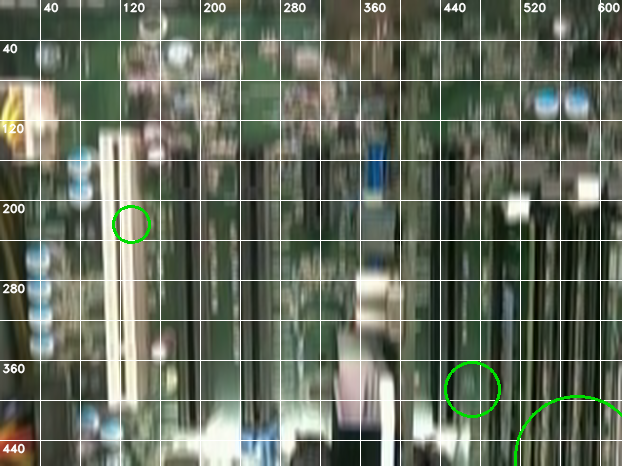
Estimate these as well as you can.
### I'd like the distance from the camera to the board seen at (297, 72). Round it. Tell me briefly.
Approximately 24 centimetres.

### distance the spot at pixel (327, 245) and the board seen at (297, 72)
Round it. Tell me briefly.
roughly 6 centimetres

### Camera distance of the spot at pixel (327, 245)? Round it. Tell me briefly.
Estimated at 24 centimetres.

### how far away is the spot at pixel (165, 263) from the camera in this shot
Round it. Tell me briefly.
About 24 centimetres from the camera.

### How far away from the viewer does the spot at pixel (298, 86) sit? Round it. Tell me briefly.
I'd estimate 24 centimetres.

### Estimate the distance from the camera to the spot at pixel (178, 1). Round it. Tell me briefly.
Estimated at 23 centimetres.

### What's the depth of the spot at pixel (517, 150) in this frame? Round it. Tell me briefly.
24 centimetres, roughly.

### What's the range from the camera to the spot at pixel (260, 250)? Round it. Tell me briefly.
Its depth is about 24 centimetres.

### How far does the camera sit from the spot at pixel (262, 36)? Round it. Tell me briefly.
I'd estimate 24 centimetres.

